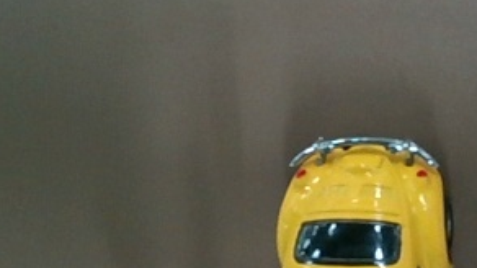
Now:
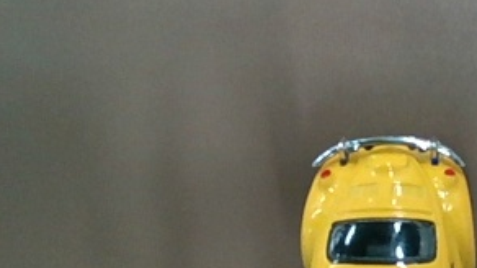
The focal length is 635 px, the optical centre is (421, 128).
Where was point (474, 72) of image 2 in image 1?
out of view
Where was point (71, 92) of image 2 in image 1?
[131, 10]
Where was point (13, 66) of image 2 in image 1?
out of view
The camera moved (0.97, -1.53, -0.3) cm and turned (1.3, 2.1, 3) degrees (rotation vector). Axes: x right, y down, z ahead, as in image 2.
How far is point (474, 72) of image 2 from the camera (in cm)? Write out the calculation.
In image 1: out of view, so can't triangulate
Depth: about 17.4 cm
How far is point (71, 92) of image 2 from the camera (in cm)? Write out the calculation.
In image 1: (131, 10)
Lens distortion: small
Without the rotation = (131, 10) rotated by (-1.3, -2.1, -3) degrees = (98, 39)
Shift in y = 39 - 92 = -53 px
Pixels from centre = 39 - 128 = -89 px
Depth = (focal length * move down - pixels from centre * move ahead) / shift = (635 * (-1.53) - (-89) * (-0.3)) / (-53) = (-971.55 - 26.7) / (-53) = -998.25 / (-53) = 18.8 cm
